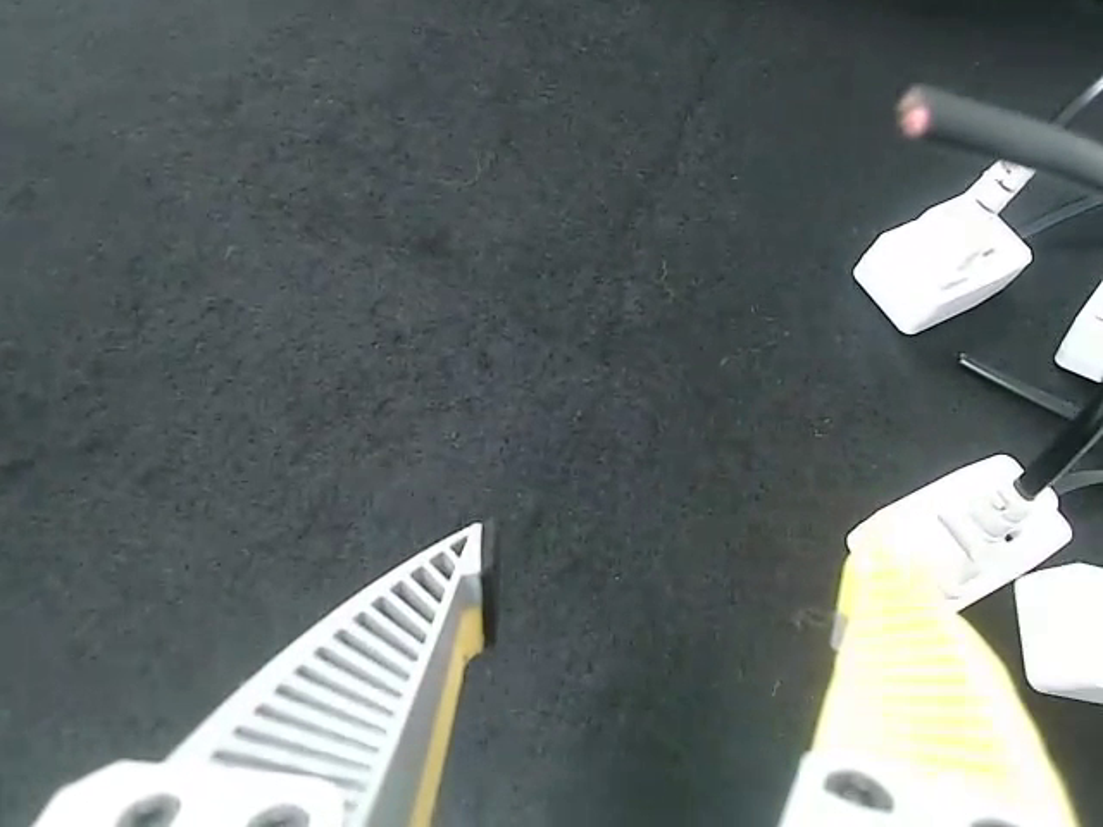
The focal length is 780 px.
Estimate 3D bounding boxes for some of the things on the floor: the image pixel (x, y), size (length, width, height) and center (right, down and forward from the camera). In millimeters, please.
1. white plastic block: [922, 273]; [43, 31, 32]; [125, -47, 248] mm

